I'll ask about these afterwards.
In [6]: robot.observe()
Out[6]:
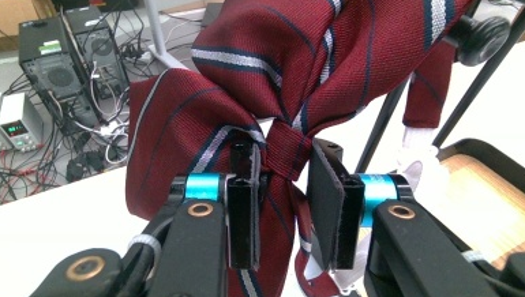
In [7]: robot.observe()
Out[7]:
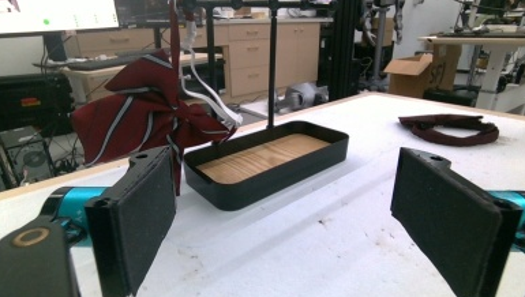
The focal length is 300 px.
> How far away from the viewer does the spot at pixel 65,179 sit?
Approximately 0.385 m.
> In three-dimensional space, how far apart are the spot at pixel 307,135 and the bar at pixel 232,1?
0.222 m
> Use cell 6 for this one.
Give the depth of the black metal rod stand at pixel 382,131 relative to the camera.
It's 0.197 m away.
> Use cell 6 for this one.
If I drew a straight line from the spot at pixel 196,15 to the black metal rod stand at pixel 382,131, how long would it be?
Around 2.388 m.
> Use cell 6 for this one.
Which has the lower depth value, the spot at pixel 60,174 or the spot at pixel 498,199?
The spot at pixel 498,199 is nearer.
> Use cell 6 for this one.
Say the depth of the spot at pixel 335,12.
Depth: 0.085 m.
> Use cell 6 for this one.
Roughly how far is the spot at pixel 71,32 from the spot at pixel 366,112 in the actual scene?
Approximately 1.366 m.
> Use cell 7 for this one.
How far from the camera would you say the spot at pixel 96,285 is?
The depth is 0.206 m.
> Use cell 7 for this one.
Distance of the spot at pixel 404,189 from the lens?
That's 0.096 m.
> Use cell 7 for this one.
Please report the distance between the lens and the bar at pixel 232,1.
Depth: 0.285 m.
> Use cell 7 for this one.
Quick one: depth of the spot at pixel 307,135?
Approximately 0.443 m.
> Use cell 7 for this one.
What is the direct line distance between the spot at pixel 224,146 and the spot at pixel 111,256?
Around 0.315 m, point to point.
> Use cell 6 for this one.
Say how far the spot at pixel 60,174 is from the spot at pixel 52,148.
Around 0.172 m.
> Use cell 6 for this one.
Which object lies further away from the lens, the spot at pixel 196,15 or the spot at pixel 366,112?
Looks like the spot at pixel 196,15.
